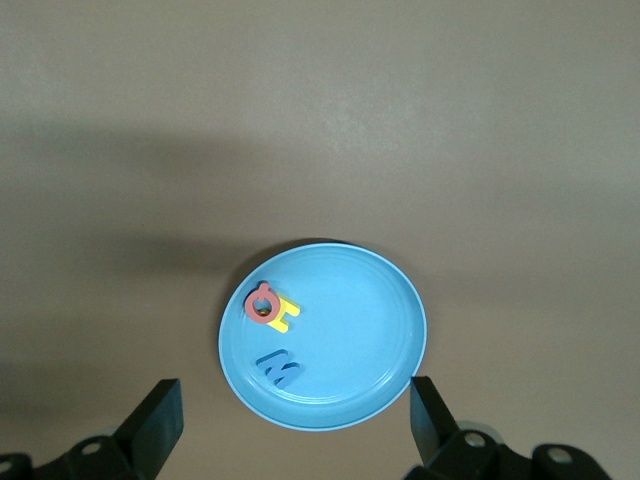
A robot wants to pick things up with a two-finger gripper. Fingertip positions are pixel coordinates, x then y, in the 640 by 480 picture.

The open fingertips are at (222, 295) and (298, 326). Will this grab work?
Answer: Yes

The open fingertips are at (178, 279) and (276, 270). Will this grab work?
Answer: No

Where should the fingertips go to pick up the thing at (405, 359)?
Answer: [[213, 323], [306, 314]]

